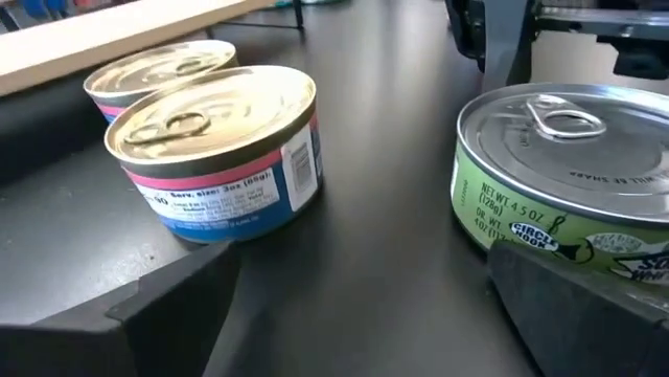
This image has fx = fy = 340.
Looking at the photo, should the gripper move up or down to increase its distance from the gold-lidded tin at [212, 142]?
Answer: down
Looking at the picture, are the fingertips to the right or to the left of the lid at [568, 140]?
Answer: left
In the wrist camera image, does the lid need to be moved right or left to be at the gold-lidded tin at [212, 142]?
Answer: left
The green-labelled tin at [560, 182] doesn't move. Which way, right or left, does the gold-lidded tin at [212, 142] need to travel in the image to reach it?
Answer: right
